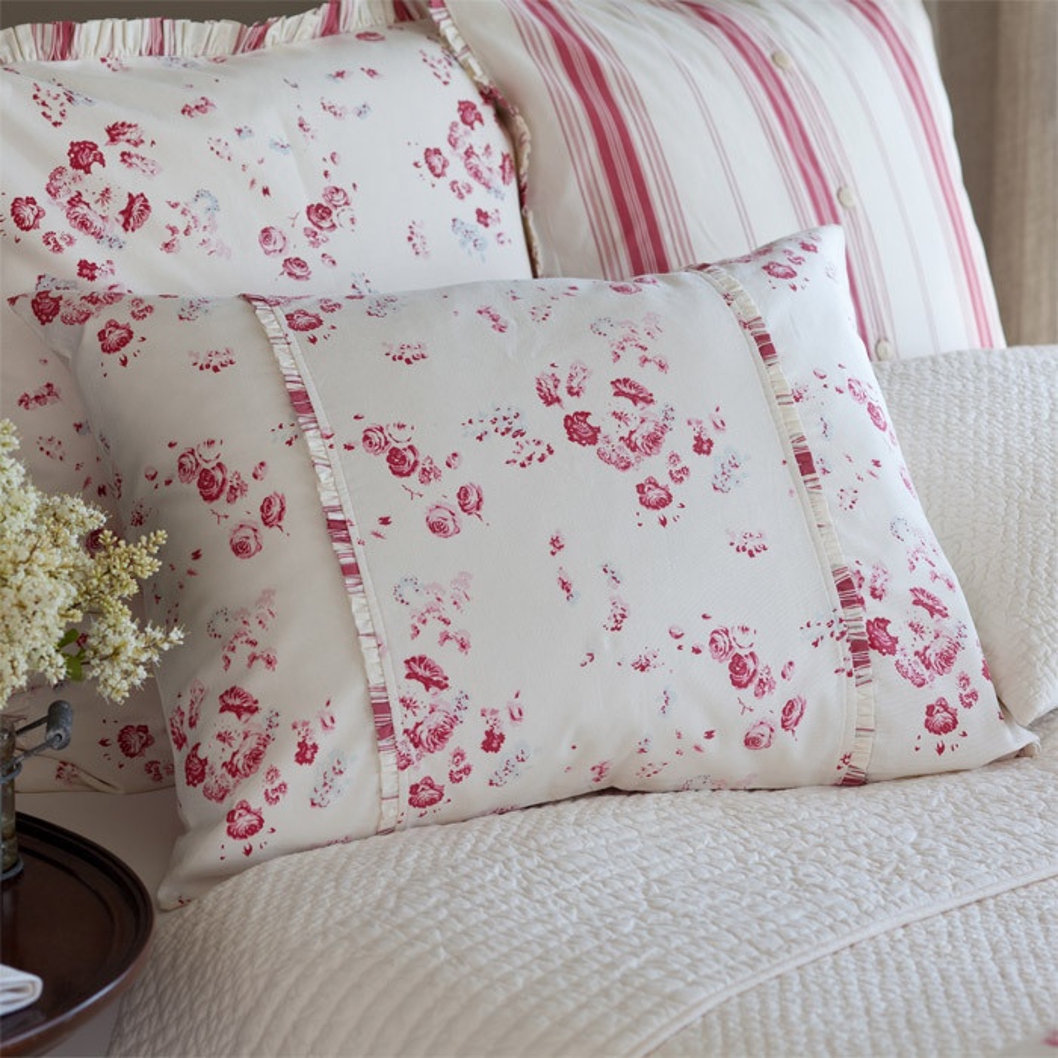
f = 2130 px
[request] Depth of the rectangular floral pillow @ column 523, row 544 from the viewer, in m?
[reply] 1.503 meters
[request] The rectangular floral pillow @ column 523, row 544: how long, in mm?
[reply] 600 millimeters
